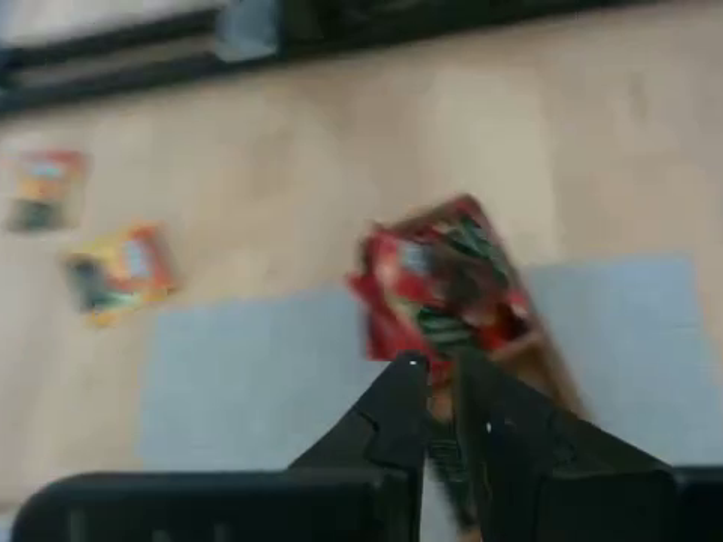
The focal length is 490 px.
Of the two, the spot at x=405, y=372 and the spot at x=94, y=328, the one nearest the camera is the spot at x=405, y=372.
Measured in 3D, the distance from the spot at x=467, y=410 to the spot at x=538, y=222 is twenty-four centimetres.
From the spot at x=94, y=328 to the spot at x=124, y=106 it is twenty centimetres.
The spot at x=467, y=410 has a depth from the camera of nine centimetres.
